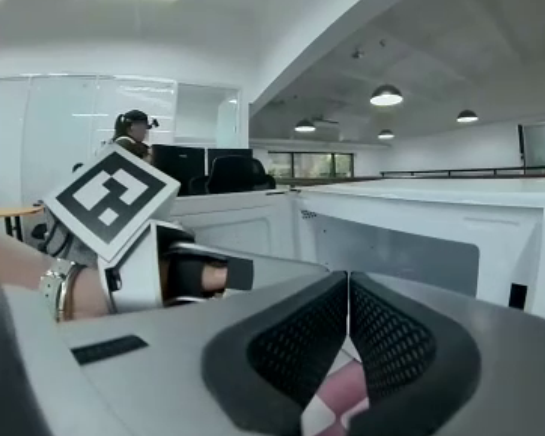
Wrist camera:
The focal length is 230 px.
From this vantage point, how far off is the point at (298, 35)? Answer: Around 1.743 meters.
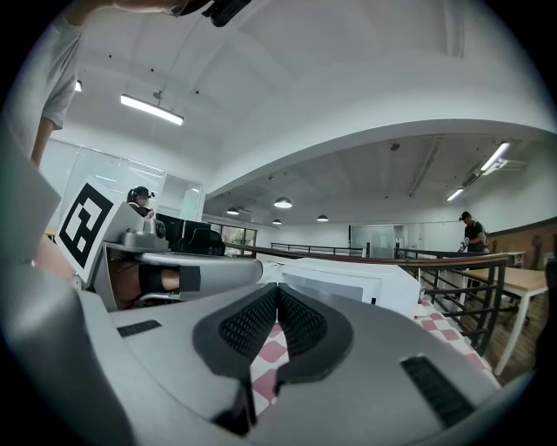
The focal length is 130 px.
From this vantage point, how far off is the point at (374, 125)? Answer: Around 0.905 meters.
